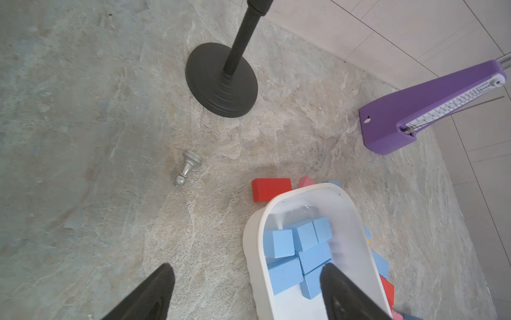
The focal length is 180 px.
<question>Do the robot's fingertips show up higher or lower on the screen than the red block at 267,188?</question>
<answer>lower</answer>
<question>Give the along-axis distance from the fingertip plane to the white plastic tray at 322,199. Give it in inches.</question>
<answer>approx. 6.0 inches</answer>
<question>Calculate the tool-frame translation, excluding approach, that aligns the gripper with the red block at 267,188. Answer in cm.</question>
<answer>2.6 centimetres to the right, 4.5 centimetres down</answer>
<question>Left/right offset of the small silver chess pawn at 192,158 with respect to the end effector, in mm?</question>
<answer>63 millimetres to the left</answer>
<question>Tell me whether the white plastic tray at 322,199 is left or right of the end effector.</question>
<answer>right</answer>
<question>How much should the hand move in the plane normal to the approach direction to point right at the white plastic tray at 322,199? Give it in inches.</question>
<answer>4.3 inches to the right, 2.7 inches down</answer>
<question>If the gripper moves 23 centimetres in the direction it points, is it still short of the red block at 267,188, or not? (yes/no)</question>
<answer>no</answer>
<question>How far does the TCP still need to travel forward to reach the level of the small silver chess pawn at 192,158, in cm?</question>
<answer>approx. 12.3 centimetres</answer>
